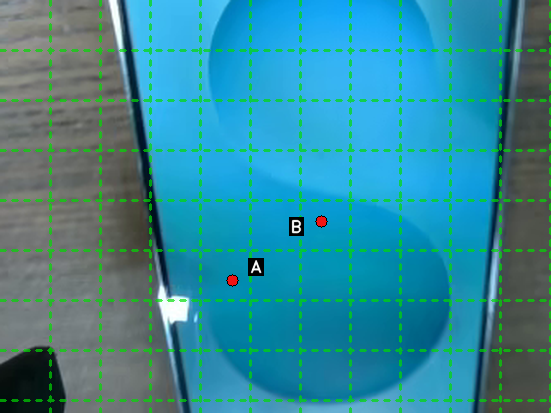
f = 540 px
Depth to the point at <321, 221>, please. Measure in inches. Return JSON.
{"answer_in": 4.2}
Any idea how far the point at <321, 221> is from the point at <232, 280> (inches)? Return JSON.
{"answer_in": 0.9}
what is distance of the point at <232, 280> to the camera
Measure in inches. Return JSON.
{"answer_in": 4.4}
